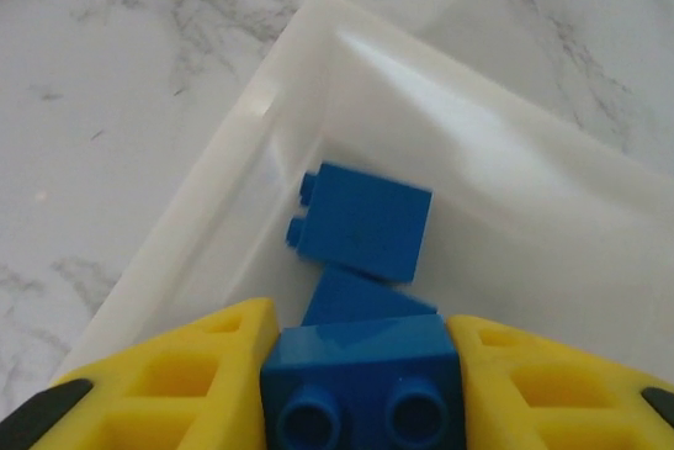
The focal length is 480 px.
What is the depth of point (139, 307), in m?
0.103
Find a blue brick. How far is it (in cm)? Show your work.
Pixel: (362, 396)
Opposite edges: (264, 414), (462, 396)
Size in pixels = sqrt((462 - 264)^2 + (414 - 396)^2) = 199 px
Physical size ≈ 3.1 cm
Distance from the camera = focal length * physical size / size in pixels = 480 * 3.1 / 199 = 7.5 cm
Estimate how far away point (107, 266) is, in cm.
17.8
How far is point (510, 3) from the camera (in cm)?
22.1
